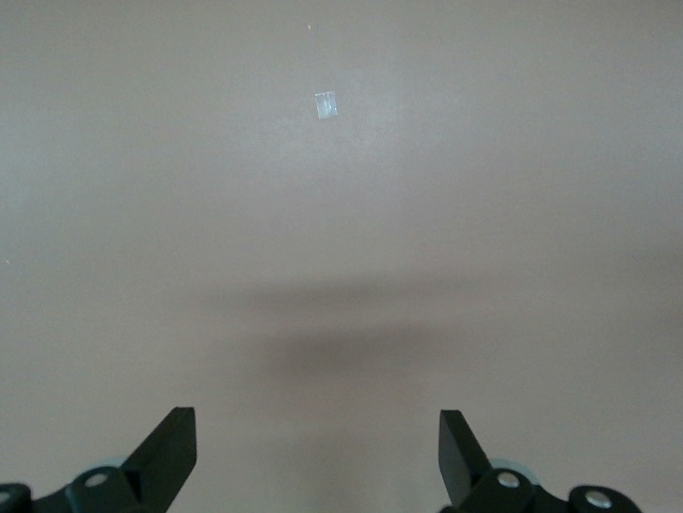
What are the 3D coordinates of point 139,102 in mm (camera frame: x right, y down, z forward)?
(-260, -201, 518)

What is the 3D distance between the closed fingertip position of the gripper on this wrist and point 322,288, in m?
0.393

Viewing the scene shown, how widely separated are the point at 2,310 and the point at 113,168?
26.0 cm

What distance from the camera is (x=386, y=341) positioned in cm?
56.7

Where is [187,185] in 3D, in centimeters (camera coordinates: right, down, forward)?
(-20.4, -9.8, 53.5)

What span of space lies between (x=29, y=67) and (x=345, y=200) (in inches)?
16.84

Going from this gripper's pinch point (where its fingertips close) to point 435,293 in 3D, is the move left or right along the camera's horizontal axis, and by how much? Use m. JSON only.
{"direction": "right", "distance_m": 0.132}

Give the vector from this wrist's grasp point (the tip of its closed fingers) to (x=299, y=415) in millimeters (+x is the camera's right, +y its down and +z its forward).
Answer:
(-55, 157, 424)

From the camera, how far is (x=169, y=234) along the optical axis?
0.547m

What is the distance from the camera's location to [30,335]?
57.4cm

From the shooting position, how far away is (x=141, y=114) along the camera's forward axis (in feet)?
1.709

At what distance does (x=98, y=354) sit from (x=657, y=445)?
805 mm

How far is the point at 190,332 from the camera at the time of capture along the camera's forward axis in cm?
57.0

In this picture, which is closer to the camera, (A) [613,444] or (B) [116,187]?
(B) [116,187]

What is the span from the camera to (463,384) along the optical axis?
0.576 m

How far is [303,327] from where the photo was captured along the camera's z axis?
56.6cm

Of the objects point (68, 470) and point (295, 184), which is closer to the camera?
point (295, 184)

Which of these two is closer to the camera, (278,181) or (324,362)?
(278,181)

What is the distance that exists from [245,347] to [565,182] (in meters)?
0.476

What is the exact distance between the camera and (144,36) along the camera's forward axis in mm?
505

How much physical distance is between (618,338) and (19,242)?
0.823 metres

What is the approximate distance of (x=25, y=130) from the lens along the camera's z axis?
52.7cm

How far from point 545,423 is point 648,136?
405 millimetres

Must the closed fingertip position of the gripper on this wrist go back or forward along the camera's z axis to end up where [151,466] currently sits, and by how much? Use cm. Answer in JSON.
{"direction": "back", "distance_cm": 4.7}

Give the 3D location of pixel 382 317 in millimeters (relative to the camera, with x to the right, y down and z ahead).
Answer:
(51, 77, 561)
